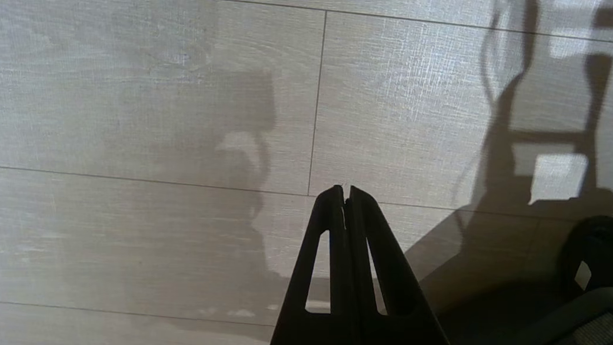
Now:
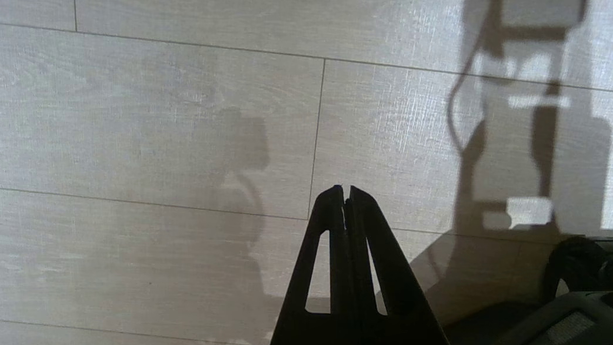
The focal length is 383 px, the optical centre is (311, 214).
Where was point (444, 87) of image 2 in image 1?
[465, 44]
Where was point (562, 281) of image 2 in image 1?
[583, 263]
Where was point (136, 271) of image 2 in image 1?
[125, 250]
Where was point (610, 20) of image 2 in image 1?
out of view
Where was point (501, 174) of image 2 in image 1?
[524, 145]
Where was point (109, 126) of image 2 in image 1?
[81, 93]
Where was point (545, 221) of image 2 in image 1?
[569, 196]
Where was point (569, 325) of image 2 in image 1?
[600, 329]
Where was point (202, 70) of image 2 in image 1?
[183, 26]
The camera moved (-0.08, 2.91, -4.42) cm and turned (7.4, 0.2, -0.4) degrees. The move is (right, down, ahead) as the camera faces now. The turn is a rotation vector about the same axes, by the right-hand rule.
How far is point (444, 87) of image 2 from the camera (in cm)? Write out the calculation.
Match in image 1: (465, 44)
Lens distortion: small
Without the rotation = (465, 44) rotated by (-7.4, -0.2, 0.4) degrees = (457, 101)
Parallax in y = 101 - 87 = 14 px
Pixels from centre = 101 - 214 = -113 px
Depth = (focal length * move down - pixels from centre * move ahead) / parallax = (383 * 2.91 - (-113) * (-4.42)) / 14 = (1114.53 - 499.46) / 14 = 615.07 / 14 = 43.9 cm
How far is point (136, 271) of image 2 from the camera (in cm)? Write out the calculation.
Match in image 1: (125, 250)
Lens distortion: small
Without the rotation = (125, 250) rotated by (-7.4, -0.2, 0.4) degrees = (119, 300)
Parallax in y = 300 - 271 = 29 px
Pixels from centre = 300 - 214 = 86 px
Depth = (focal length * move down - pixels from centre * move ahead) / parallax = (383 * 2.91 - 86 * (-4.42)) / 29 = (1114.53 - (-380.12)) / 29 = 1494.65 / 29 = 51.5 cm
